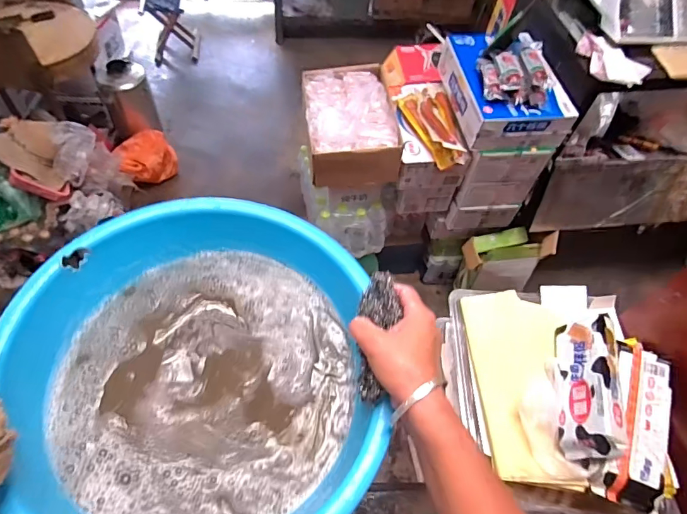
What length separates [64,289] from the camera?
42.6 cm

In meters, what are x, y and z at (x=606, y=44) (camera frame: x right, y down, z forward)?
(0.708, -0.572, 1.241)

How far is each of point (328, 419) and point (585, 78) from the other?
1.136m

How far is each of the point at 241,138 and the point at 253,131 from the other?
84 millimetres

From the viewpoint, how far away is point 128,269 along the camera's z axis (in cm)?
48.5

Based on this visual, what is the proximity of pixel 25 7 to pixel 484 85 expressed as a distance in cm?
177.4

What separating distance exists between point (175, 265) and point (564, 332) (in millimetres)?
667

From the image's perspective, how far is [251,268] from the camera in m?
0.510

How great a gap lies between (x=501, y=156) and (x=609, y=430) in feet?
2.726

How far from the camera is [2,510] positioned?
28.5 cm

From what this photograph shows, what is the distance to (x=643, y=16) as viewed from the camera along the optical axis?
4.030ft

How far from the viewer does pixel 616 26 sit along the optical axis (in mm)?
1197

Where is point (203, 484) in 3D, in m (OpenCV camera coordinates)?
(-0.136, 0.220, 0.381)

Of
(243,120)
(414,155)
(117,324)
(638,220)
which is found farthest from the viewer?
(243,120)

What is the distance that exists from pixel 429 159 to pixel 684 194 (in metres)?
0.912

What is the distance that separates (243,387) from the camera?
16.72 inches

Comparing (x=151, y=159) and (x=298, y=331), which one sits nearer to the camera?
(x=298, y=331)

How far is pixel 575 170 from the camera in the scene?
54.60 inches

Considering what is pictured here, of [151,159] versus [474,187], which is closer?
[474,187]

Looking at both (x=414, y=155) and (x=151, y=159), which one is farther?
(x=151, y=159)

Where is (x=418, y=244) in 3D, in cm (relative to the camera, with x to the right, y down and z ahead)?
(28.8, -4.4, 168.4)

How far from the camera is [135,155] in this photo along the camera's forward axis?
1.907 meters

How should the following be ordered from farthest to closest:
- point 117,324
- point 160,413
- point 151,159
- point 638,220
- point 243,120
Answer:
1. point 243,120
2. point 151,159
3. point 638,220
4. point 117,324
5. point 160,413
